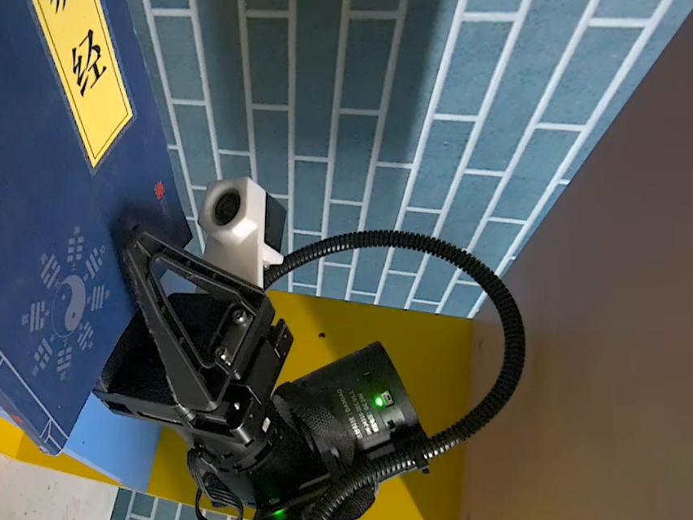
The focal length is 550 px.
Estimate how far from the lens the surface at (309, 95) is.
53.8 cm
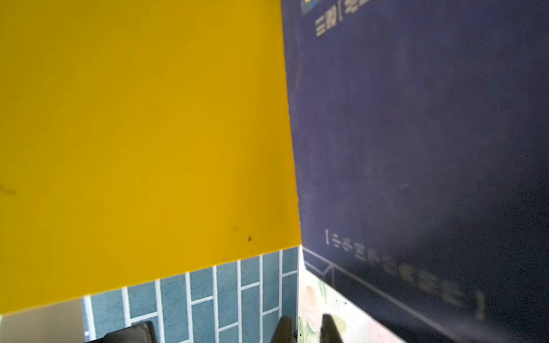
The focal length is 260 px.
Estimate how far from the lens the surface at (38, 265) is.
7.2 cm
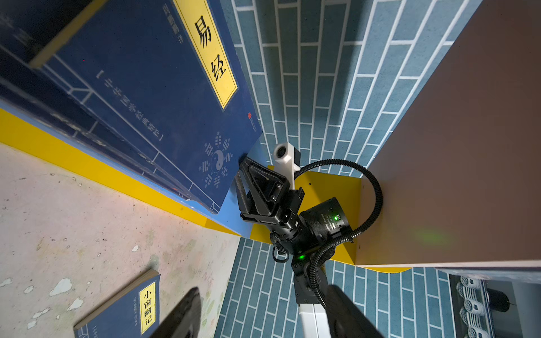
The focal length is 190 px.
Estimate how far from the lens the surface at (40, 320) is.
22.0 cm
